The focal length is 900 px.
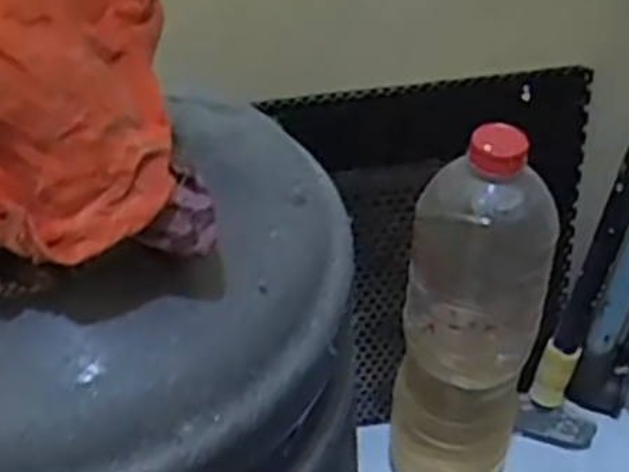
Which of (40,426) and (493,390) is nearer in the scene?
(40,426)

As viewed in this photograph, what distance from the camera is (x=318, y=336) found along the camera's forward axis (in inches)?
14.13

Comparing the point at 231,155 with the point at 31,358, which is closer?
the point at 31,358

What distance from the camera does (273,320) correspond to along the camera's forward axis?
345 millimetres

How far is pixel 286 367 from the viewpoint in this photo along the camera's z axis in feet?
1.132

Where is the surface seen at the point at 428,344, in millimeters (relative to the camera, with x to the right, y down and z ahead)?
(72, 68, 576)

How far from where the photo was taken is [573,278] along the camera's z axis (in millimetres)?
687

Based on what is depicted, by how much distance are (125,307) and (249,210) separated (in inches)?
2.77

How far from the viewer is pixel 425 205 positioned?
0.528m

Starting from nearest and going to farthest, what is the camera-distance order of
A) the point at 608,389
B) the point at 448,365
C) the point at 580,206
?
the point at 448,365 → the point at 580,206 → the point at 608,389

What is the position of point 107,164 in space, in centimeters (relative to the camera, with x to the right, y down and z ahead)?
(-6.7, -2.3, 28.8)

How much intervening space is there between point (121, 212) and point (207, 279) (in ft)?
0.180

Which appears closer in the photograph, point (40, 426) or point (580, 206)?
point (40, 426)

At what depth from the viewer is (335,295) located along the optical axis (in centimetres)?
37.7

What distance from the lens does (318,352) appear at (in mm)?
357

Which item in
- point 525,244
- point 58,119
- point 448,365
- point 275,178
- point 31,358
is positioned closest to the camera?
point 58,119

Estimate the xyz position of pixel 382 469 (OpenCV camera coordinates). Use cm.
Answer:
(5.4, 18.7, 73.2)

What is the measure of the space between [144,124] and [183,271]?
0.199ft

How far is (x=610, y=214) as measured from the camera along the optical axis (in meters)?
0.604

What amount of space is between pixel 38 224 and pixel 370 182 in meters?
0.345

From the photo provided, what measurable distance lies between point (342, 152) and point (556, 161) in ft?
0.495

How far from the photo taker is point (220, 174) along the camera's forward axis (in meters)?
0.376

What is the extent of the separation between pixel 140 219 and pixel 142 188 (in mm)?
10
